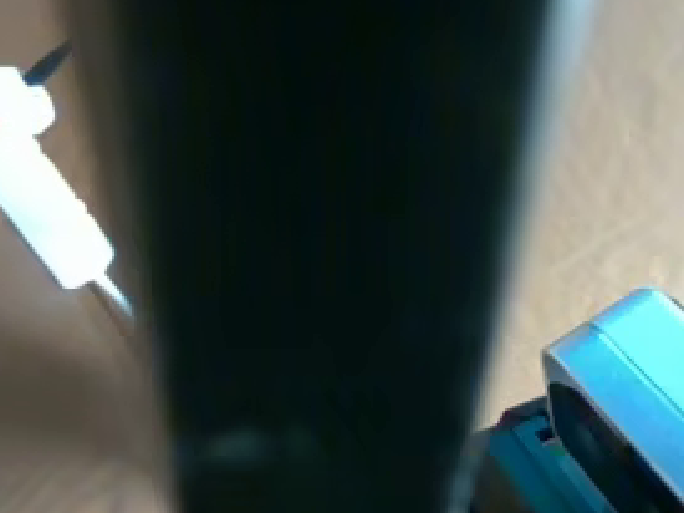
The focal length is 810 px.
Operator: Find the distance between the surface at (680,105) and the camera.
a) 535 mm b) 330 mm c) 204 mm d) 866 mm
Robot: d) 866 mm
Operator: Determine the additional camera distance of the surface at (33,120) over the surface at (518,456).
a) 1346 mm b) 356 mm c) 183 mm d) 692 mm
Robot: b) 356 mm
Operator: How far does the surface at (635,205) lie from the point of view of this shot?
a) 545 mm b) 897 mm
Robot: b) 897 mm
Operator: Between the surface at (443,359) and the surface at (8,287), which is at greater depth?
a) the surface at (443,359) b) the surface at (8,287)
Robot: b) the surface at (8,287)
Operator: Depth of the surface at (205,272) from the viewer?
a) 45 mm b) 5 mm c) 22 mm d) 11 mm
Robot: a) 45 mm
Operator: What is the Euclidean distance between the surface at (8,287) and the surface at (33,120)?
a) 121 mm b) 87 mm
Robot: a) 121 mm
